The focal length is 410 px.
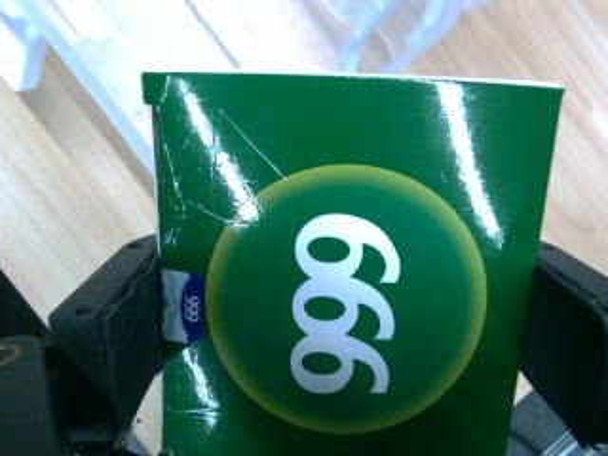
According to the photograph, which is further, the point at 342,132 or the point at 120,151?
the point at 120,151

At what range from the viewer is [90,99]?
0.286 m

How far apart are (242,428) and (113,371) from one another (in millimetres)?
34

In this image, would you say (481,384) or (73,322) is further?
(481,384)

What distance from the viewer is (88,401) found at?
2.57 inches

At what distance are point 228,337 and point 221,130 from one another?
0.041 m

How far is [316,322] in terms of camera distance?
82mm

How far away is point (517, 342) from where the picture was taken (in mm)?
84

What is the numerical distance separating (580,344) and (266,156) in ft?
0.210

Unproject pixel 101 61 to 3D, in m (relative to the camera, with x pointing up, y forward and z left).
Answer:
(0.117, 0.287, 0.143)

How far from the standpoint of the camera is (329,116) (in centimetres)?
7.6

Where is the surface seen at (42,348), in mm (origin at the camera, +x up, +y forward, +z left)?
(-19, 63, 41)

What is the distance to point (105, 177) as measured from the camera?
0.939 feet

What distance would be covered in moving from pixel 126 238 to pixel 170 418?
0.731 ft

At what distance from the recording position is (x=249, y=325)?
8.3cm

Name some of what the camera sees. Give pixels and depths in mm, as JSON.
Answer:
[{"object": "green box", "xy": [350, 285], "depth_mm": 81}]

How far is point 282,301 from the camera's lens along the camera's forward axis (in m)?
0.082

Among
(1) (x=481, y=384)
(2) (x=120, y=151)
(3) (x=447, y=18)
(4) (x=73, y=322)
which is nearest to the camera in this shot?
(4) (x=73, y=322)
